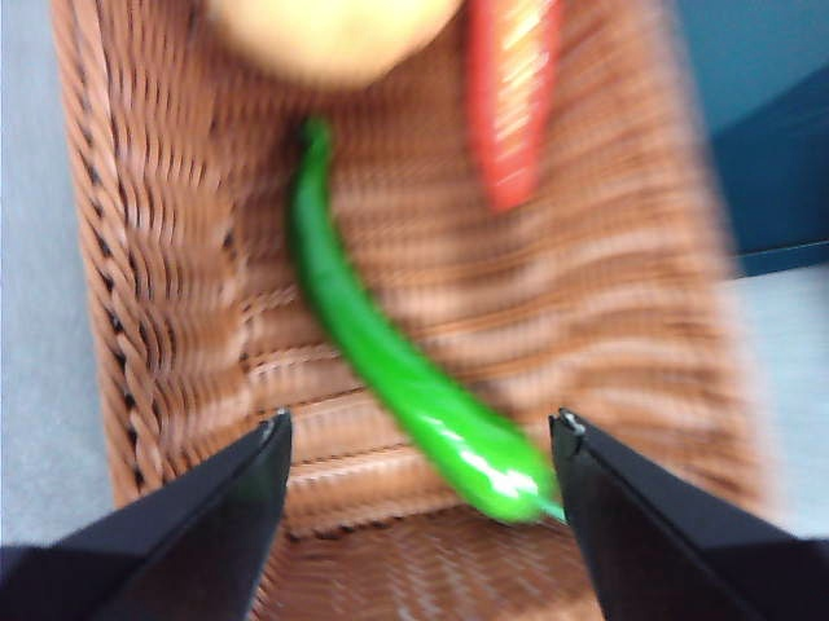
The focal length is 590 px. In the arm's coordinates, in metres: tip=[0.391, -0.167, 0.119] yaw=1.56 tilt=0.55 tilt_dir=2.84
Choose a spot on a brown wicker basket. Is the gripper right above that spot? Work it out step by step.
Brown wicker basket: pixel (157, 259)
Going straight down, the gripper lands at: (391, 422)
Error right in the image ≈ -0.073 m
Error up in the image ≈ 0.050 m
Image right, in the arm's axes = (cos(yaw), sin(yaw)) = (cos(1.56), sin(1.56)) = (0.011, 1.000)
Image up, in the arm's axes = (-sin(yaw), cos(yaw)) = (-1.000, 0.011)
Move = error right · image right + error up · image up = -0.073 · (0.011, 1.000) + 0.050 · (-1.000, 0.011) = (-0.051, -0.072) m
Goal = tip + move = (0.391, -0.167) + (-0.051, -0.072) = (0.340, -0.239) m
Distance to move = √((-0.051)² + (-0.072)²) = 0.088 m
Lined up (within 0.02 m)? 0.088 ≥ 0.02, so no
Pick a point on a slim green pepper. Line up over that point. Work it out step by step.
Slim green pepper: pixel (395, 364)
Going straight down, the gripper lands at: (391, 422)
Error right in the image ≈ 0.002 m
Error up in the image ≈ 0.019 m
Image right, in the arm's axes = (cos(yaw), sin(yaw)) = (cos(1.56), sin(1.56)) = (0.011, 1.000)
Image up, in the arm's axes = (-sin(yaw), cos(yaw)) = (-1.000, 0.011)
Move = error right · image right + error up · image up = 0.002 · (0.011, 1.000) + 0.019 · (-1.000, 0.011) = (-0.019, 0.002) m
Goal = tip + move = (0.391, -0.167) + (-0.019, 0.002) = (0.372, -0.165) m
Distance to move = √((-0.019)² + 0.002²) = 0.019 m
Lined up before moving (within 0.02 m)? 0.019 < 0.02, so yes
